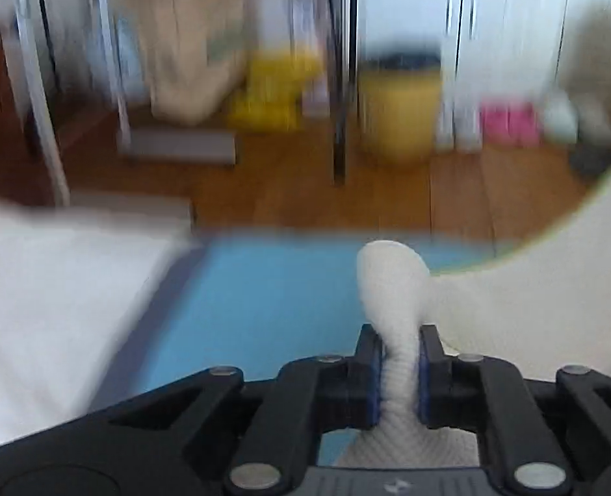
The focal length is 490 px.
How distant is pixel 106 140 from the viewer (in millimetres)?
1280

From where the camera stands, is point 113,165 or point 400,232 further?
point 113,165

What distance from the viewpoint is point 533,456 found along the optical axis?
0.200 feet

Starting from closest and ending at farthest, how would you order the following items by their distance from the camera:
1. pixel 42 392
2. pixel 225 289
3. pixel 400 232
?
pixel 42 392
pixel 225 289
pixel 400 232

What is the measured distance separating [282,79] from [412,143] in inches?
17.75

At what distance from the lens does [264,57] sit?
54.48 inches

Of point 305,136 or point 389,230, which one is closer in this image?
point 389,230

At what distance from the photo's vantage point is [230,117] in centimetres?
141.2

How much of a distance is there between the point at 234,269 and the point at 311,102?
1.222m

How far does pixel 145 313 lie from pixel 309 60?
4.193ft

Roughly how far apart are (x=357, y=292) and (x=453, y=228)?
2.619 ft

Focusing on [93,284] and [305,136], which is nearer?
[93,284]

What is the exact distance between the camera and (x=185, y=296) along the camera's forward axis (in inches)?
10.57

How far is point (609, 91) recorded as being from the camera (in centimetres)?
136.1

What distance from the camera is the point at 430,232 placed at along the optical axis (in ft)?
3.270

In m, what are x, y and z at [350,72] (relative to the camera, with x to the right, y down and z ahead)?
(0.110, -0.475, 1.253)

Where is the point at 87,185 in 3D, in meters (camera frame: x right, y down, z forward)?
(-0.585, -0.157, 1.191)

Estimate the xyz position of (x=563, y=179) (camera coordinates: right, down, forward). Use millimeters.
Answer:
(669, -179, 1135)

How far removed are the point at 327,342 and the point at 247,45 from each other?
1.245 m

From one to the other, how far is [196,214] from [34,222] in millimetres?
741

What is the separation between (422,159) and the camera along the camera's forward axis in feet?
4.053

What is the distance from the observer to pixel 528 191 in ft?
3.609

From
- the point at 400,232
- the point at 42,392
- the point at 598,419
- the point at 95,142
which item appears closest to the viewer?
the point at 598,419
